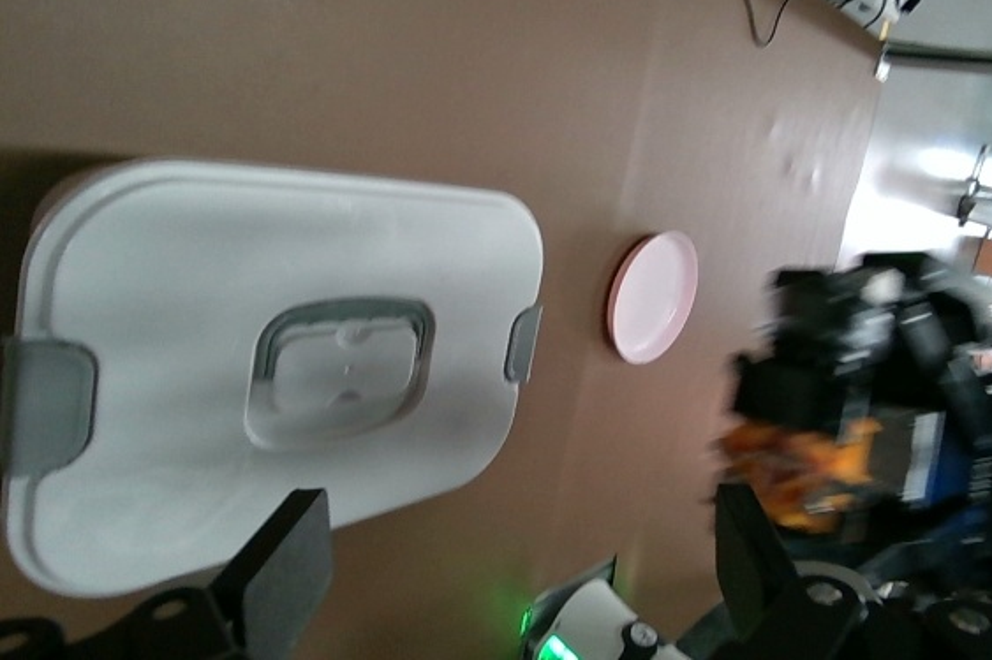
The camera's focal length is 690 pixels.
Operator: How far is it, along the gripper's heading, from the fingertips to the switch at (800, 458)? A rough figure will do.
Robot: Still 3 inches.
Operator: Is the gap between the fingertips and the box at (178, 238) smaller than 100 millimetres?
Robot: No
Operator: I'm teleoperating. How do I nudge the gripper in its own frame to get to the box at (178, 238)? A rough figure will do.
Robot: Move 7 inches to the left, 2 inches up and 7 inches forward.
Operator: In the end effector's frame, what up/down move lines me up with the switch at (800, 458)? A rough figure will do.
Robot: It's 1 inch down in the gripper's frame.
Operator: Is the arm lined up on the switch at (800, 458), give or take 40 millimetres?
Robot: No
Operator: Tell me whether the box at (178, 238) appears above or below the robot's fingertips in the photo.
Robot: The box at (178, 238) appears above the robot's fingertips in the photo.
